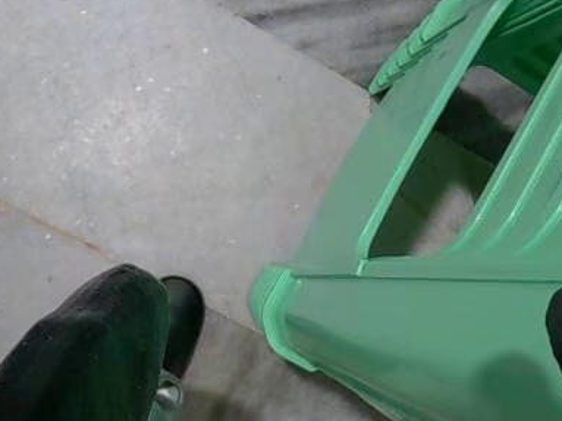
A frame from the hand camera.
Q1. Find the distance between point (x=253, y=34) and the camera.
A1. 670 millimetres

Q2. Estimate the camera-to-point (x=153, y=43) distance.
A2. 657 millimetres

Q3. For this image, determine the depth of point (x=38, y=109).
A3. 638 millimetres

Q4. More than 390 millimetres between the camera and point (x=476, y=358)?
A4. no

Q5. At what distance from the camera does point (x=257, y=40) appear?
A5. 670 millimetres

